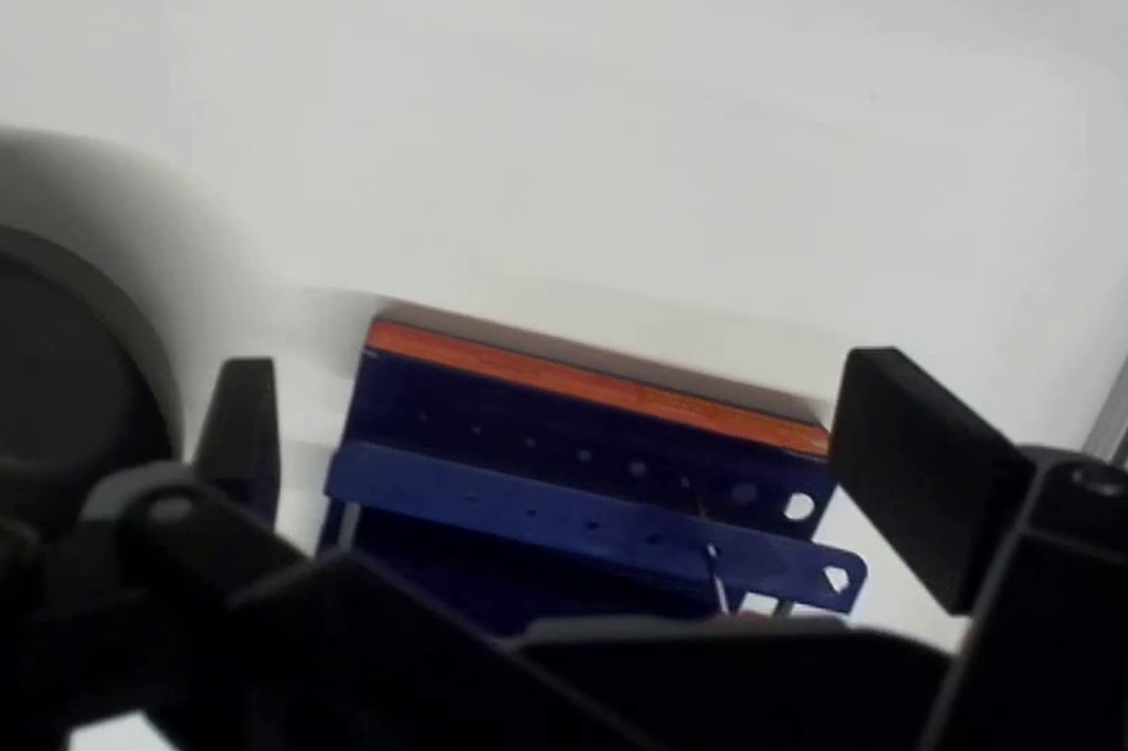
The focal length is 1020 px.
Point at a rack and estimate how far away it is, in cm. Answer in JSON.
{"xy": [498, 508], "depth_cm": 38.0}
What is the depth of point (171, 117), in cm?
39.6
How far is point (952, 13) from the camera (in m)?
0.366
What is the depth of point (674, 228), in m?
0.400
